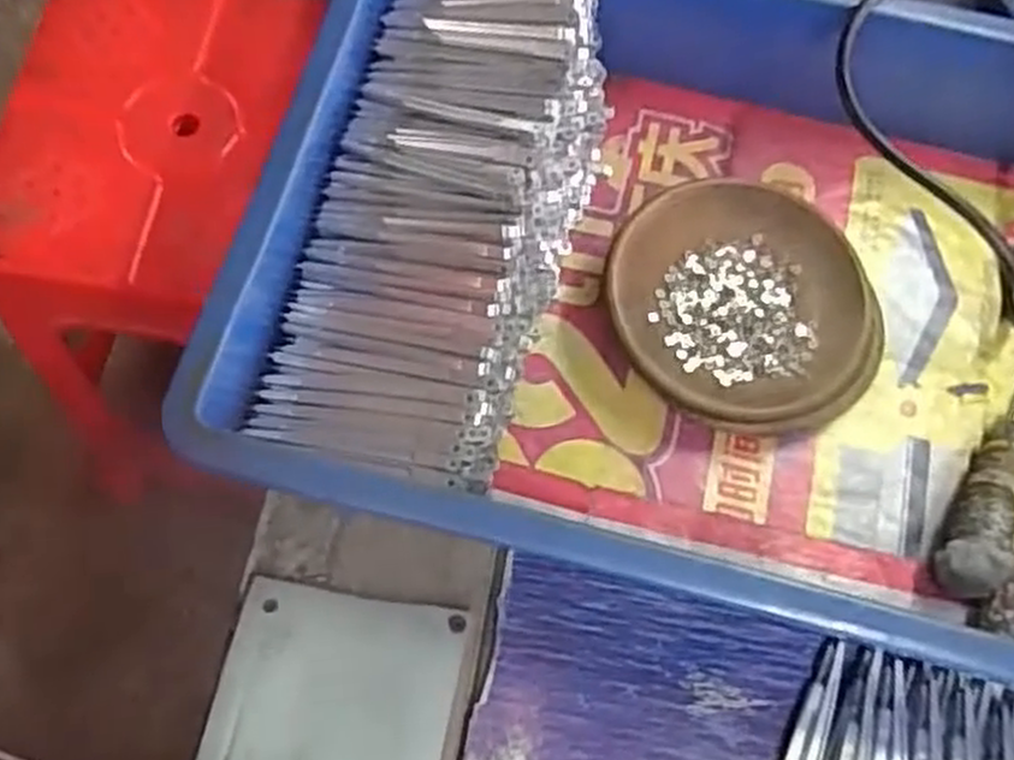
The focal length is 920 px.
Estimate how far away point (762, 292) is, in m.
0.399
